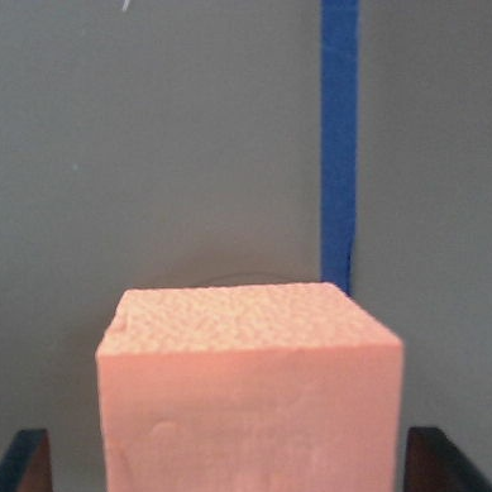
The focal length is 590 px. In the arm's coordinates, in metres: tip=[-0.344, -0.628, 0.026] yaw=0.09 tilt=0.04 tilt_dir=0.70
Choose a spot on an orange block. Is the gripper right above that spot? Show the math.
Orange block: at (249, 443)
Where the gripper would land: (226, 445)
Error right in the image ≈ 0.003 m
Error up in the image ≈ 0.018 m
Image right, in the arm's axes = (cos(yaw), sin(yaw)) = (cos(0.09), sin(0.09)) = (0.996, 0.090)
Image up, in the arm's axes = (-sin(yaw), cos(yaw)) = (-0.090, 0.996)
Move = error right * image right + error up * image up = 0.003 * (0.996, 0.090) + 0.018 * (-0.090, 0.996) = (0.001, 0.018) m
Goal = tip + move = (-0.344, -0.628) + (0.001, 0.018) = (-0.343, -0.610) m
Length of the move = sqrt(0.001^2 + 0.018^2) = 0.018 m
Lined up (within 0.02 m)? 0.018 < 0.02, so yes
